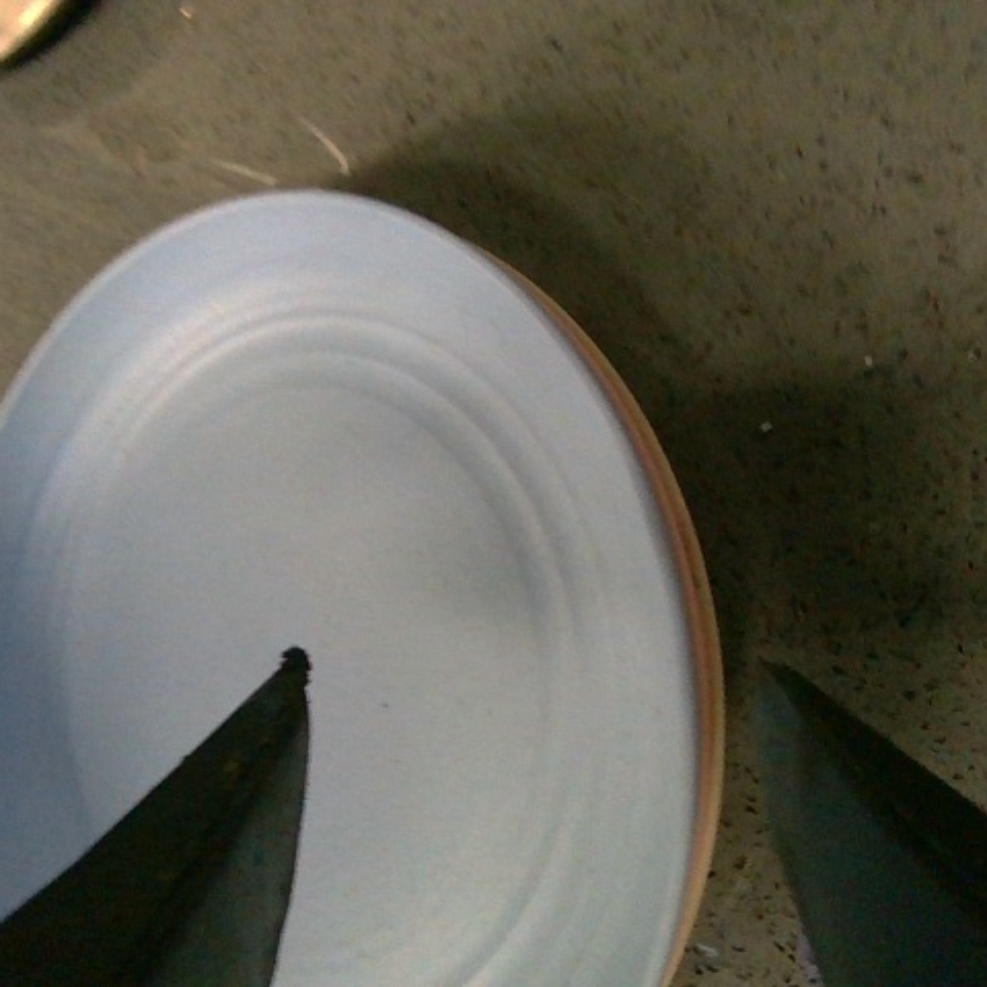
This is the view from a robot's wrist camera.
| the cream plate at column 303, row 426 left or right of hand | Left |
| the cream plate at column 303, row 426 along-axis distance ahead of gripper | 114 mm |
